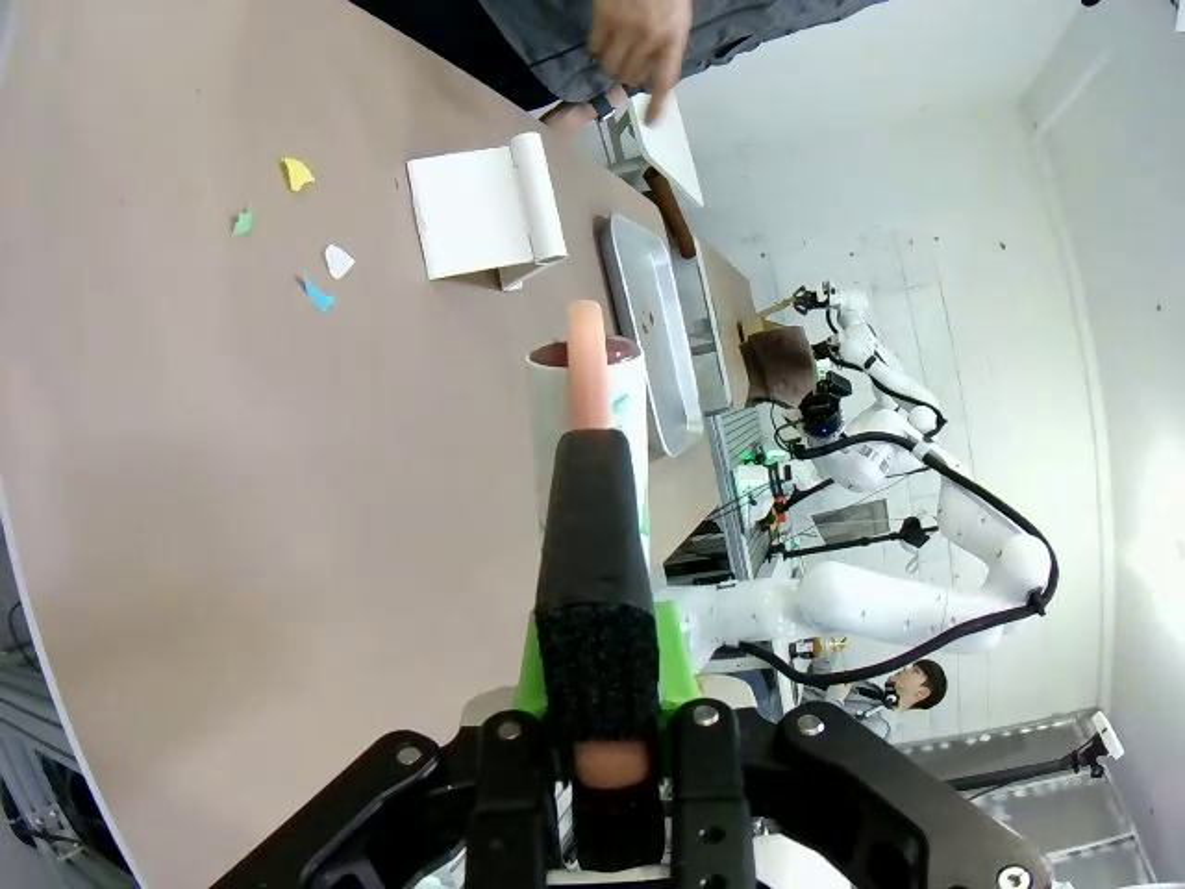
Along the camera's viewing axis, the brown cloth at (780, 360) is 1077 mm out.
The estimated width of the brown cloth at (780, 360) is 114 mm.
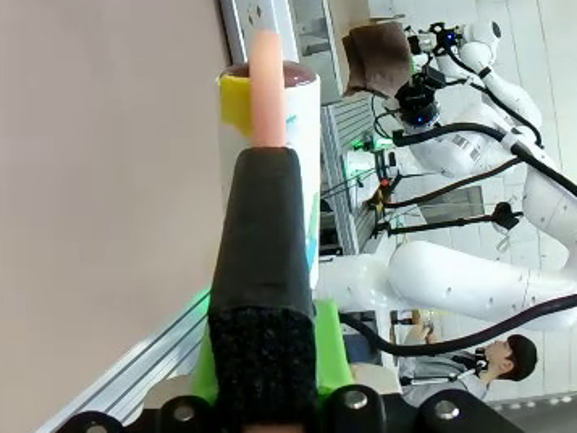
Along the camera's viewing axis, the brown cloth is 1019 mm out.
